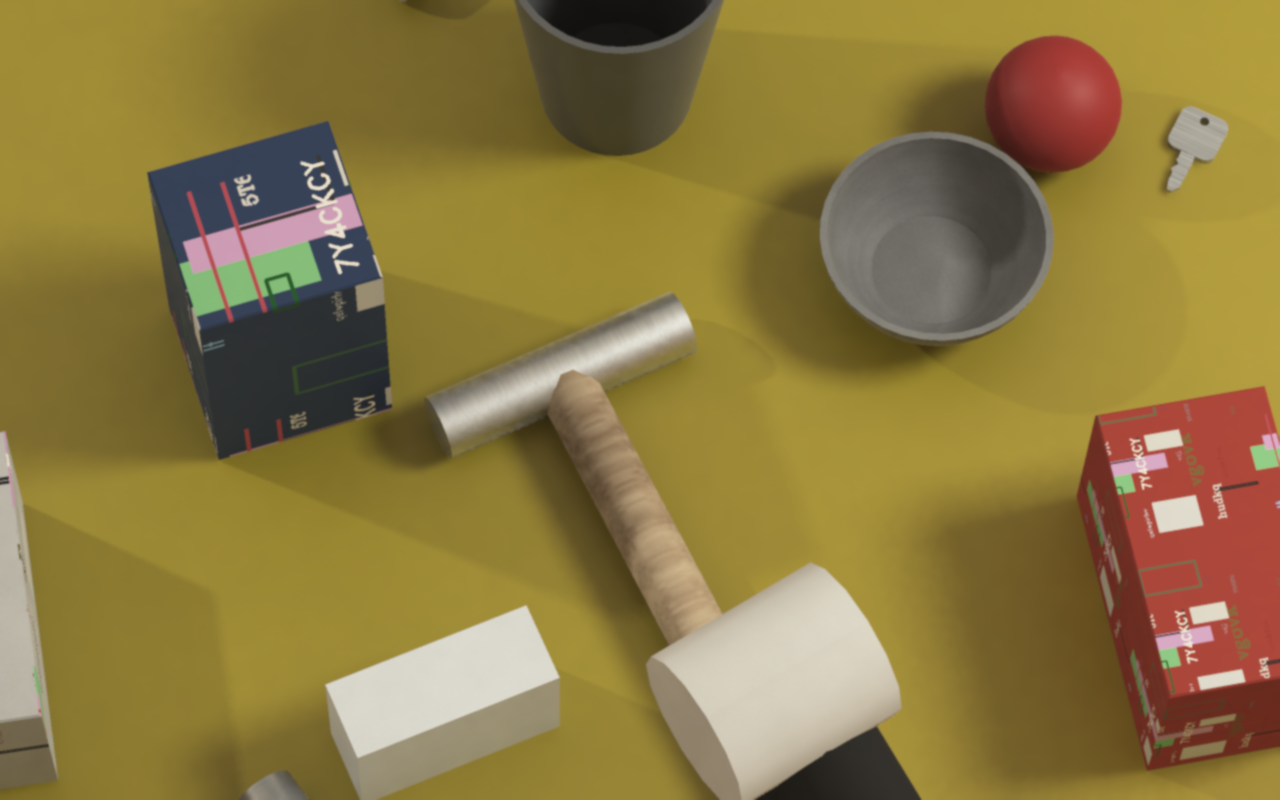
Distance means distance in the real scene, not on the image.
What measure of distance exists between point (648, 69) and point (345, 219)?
147mm

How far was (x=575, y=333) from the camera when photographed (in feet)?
6.570

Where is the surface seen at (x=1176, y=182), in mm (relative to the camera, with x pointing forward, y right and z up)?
(2055, 223, 91)

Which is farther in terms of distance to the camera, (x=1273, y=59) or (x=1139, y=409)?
(x=1273, y=59)

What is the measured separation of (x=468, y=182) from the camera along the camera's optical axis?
2.054m

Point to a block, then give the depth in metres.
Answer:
(444,704), 1.900 metres

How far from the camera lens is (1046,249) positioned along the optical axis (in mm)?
2005

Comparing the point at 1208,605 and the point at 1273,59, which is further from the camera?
the point at 1273,59

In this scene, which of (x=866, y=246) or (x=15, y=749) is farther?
(x=866, y=246)

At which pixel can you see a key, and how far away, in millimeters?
(1194, 142), 2063 millimeters

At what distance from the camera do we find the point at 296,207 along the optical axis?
1.911 m

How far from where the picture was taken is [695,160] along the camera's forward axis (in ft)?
6.758

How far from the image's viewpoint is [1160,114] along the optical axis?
2.072 metres

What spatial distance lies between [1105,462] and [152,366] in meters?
0.394

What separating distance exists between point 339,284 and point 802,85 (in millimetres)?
271

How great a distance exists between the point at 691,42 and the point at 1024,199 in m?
0.159

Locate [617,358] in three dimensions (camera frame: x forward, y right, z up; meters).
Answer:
(1.994, -0.009, 0.017)

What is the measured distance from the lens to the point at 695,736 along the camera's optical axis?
5.009 feet

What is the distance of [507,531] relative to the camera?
6.520ft
